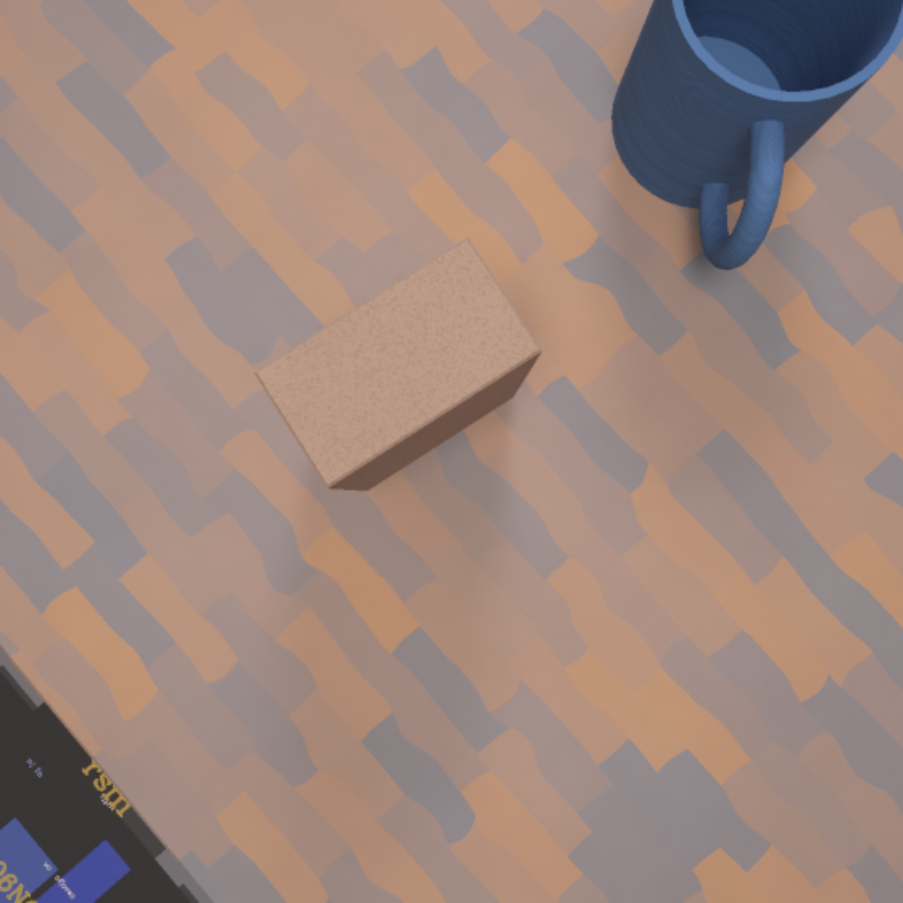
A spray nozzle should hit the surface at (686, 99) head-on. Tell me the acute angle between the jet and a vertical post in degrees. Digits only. 90
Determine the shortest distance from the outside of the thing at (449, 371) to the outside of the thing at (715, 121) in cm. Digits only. 7.8
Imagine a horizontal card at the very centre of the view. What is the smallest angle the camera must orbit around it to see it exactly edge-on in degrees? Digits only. 87
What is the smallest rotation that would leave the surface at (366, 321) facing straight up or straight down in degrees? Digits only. 0
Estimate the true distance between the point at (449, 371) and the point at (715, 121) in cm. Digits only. 12.4
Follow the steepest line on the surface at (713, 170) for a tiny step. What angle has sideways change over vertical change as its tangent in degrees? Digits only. 0
